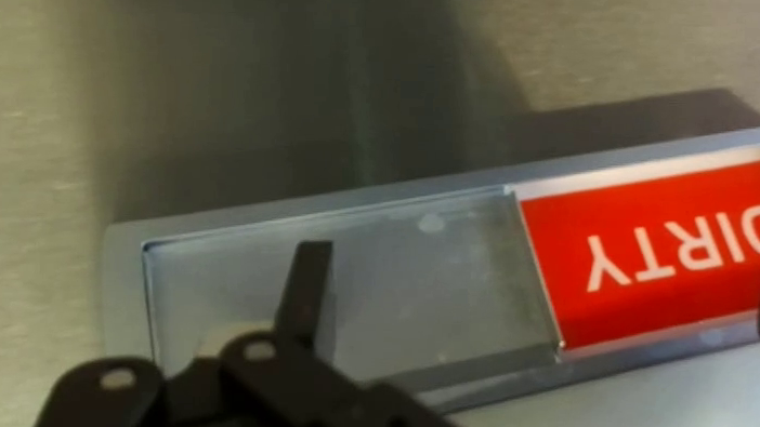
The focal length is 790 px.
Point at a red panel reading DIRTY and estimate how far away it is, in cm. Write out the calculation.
Position in the image: (653, 247)
Endpoints: (663, 179), (693, 323)
Apparent span = sqrt((693 - 663)^2 + (323 - 179)^2) = 147 px
True span: about 3.5 cm
Distance = focal length * true span / apparent span = 790 * 3.5 / 147 = 18.8 cm
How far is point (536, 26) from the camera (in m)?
0.219
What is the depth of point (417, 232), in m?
0.178
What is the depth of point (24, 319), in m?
0.164
